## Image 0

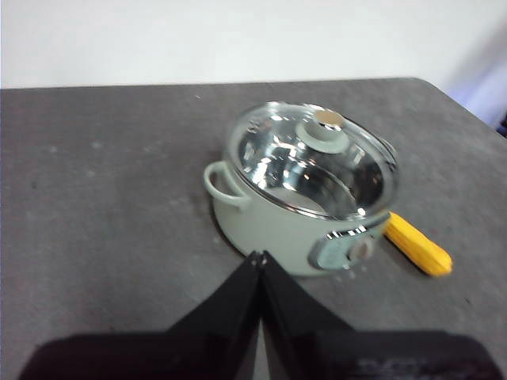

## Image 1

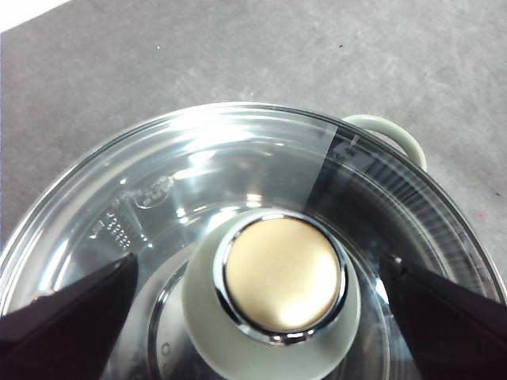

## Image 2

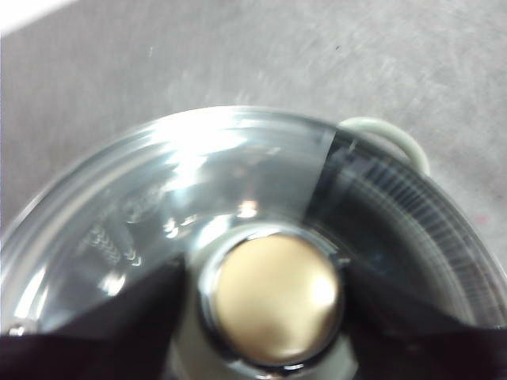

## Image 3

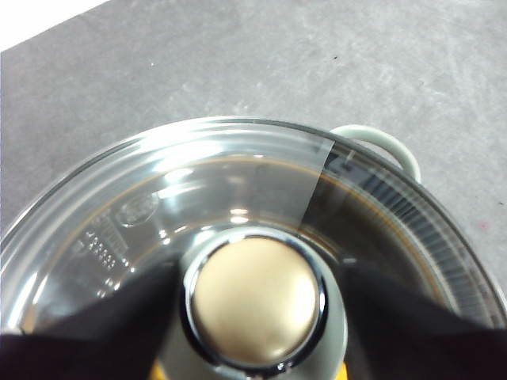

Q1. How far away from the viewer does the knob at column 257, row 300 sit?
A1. around 11.3cm

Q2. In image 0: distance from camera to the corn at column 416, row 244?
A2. around 53.8cm

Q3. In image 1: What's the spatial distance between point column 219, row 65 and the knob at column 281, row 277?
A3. around 35.5cm

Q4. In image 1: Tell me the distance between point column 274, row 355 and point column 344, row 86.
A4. around 36.4cm

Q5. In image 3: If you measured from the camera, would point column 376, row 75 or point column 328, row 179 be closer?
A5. point column 328, row 179

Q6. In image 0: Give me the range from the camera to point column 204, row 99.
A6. around 78.1cm

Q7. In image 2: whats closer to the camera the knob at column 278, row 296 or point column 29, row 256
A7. the knob at column 278, row 296

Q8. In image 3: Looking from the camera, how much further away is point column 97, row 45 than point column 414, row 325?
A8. around 35.7cm

